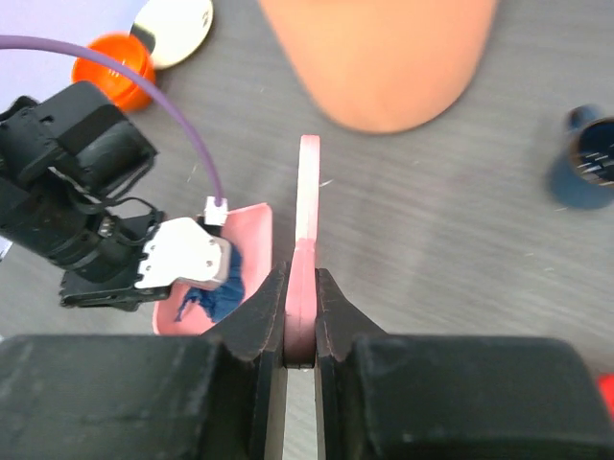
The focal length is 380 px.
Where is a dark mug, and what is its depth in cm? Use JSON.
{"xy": [582, 172], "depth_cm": 30.8}
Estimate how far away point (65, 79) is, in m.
0.622
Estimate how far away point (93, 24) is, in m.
0.629
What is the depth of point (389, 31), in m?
0.279
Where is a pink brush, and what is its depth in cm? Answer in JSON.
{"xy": [299, 333], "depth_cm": 10.0}
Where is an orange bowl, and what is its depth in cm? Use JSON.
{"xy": [122, 47], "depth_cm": 54.1}
